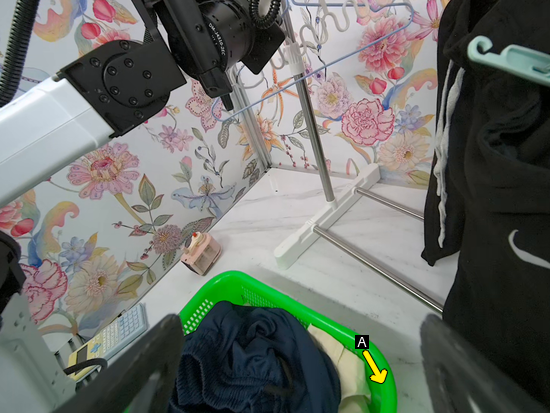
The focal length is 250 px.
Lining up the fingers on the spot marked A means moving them 3.9 inches to the right and 9.8 inches down.
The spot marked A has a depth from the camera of 12.2 inches.
